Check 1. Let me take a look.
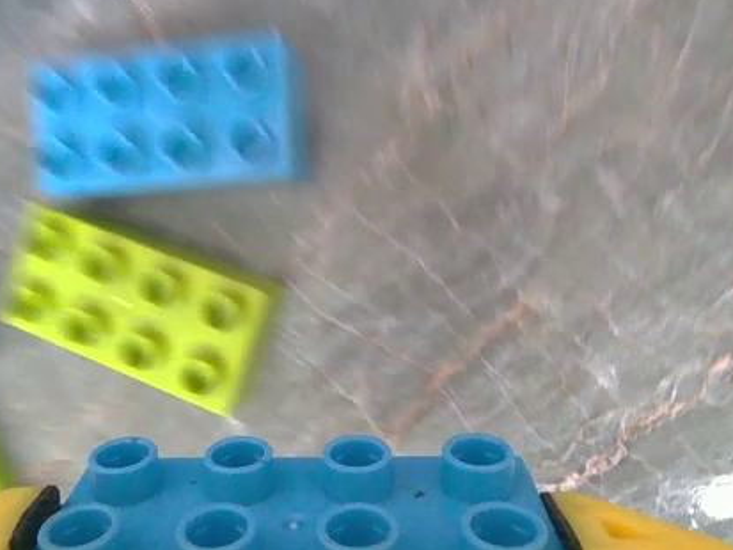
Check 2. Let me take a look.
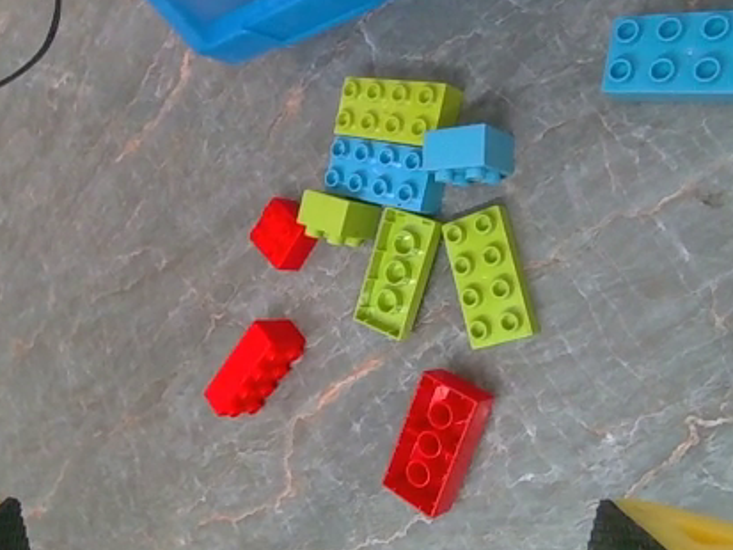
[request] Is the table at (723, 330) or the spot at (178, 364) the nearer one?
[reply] the table at (723, 330)
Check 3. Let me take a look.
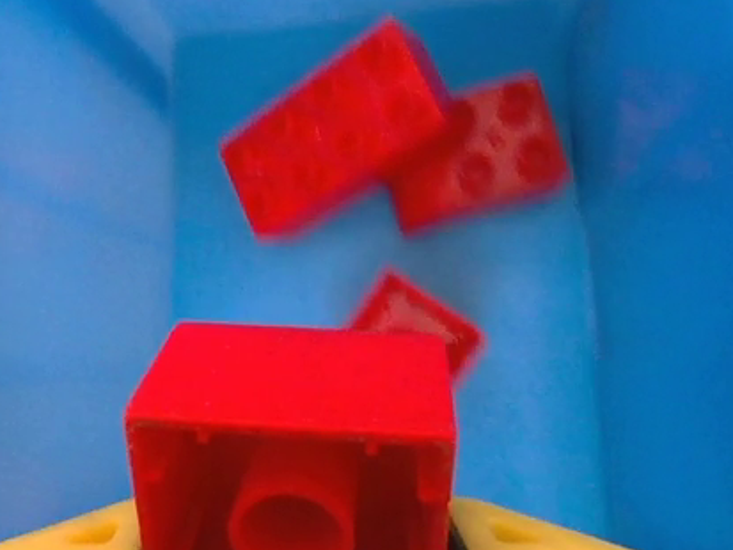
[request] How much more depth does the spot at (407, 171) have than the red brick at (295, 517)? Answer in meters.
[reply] 0.123 m
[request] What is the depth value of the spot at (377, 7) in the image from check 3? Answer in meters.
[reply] 0.216 m
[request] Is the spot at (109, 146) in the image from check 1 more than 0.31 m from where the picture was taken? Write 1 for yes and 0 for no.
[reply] 0
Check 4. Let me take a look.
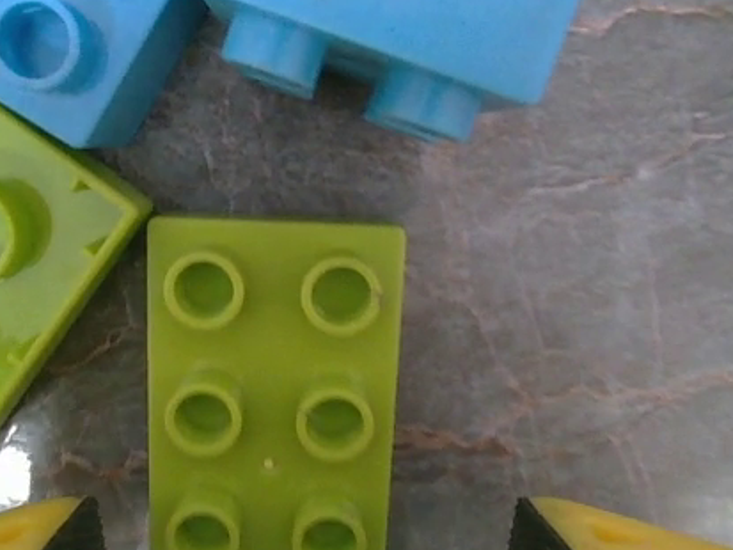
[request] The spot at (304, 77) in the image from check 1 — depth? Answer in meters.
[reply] 0.171 m
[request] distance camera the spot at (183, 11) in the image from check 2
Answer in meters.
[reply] 0.377 m
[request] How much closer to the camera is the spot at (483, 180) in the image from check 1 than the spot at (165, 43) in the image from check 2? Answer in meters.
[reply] 0.333 m
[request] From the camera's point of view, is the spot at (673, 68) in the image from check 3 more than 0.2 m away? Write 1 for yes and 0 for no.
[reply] 0
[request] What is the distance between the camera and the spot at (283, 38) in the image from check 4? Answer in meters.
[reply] 0.060 m
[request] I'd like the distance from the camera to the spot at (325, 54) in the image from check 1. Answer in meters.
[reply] 0.170 m
